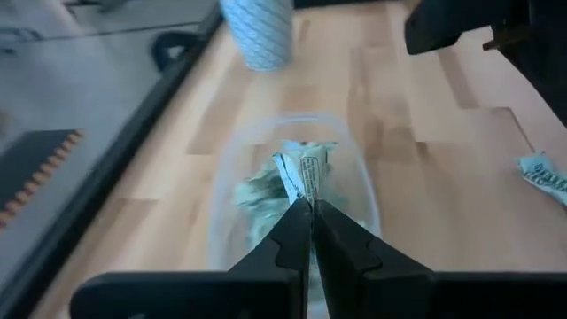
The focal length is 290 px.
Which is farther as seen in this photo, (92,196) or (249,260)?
(92,196)

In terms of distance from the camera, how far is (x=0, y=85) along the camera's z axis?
2.454 m

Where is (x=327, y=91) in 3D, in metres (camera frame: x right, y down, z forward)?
(0.046, -0.078, 0.317)

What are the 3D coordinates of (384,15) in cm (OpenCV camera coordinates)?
(14.3, -21.5, 41.6)

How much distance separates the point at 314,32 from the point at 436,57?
0.563 ft

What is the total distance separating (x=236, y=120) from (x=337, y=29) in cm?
21.8

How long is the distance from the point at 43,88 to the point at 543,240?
311.0cm

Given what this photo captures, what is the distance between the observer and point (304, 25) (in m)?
0.434

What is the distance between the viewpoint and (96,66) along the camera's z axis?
2.492 meters

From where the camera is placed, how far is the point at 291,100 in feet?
1.037

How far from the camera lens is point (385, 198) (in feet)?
0.710

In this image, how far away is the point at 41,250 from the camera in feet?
0.700

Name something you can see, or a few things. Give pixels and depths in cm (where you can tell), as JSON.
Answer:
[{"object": "clear shallow bin", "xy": [355, 177]}, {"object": "white patterned cup", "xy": [258, 32], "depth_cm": 32.2}]

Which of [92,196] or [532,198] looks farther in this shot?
[92,196]

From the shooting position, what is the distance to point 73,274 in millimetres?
216

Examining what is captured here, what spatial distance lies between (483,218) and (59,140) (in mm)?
2230

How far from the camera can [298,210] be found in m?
0.094

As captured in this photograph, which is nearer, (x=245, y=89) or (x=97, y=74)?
(x=245, y=89)
